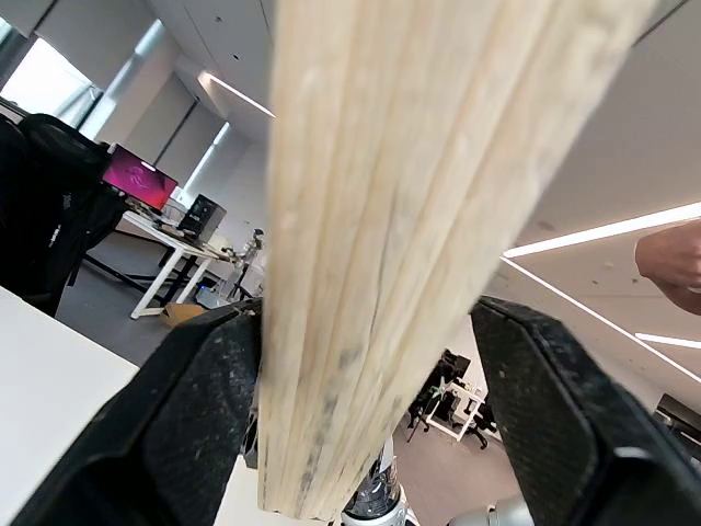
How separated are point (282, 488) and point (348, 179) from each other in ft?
0.39

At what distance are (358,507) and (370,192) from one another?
0.31 meters

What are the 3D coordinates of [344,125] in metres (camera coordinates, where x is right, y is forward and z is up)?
(-0.003, 0.061, 0.029)

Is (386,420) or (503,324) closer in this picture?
(503,324)

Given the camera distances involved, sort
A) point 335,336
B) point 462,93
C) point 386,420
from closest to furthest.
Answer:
point 462,93 < point 335,336 < point 386,420

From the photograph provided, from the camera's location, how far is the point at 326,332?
0.266 ft

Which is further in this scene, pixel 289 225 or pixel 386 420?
pixel 386 420

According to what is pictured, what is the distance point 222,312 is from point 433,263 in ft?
0.15

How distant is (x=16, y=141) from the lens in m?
0.80

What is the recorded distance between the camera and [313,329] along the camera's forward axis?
81 millimetres

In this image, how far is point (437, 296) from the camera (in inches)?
2.85

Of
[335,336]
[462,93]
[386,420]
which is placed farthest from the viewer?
[386,420]

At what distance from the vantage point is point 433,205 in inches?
2.61

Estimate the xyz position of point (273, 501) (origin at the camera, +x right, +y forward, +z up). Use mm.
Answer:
(-35, 134, -87)

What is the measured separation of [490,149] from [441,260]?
23 millimetres

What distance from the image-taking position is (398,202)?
0.07 metres

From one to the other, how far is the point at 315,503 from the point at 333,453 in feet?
0.13

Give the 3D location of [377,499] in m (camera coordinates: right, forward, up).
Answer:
(0.014, 0.288, -0.186)

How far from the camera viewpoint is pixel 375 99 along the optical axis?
5.9cm

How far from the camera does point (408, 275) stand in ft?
0.23

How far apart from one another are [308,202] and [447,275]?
33 millimetres

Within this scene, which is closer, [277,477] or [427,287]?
[427,287]

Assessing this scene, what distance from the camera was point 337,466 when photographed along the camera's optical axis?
4.60 inches
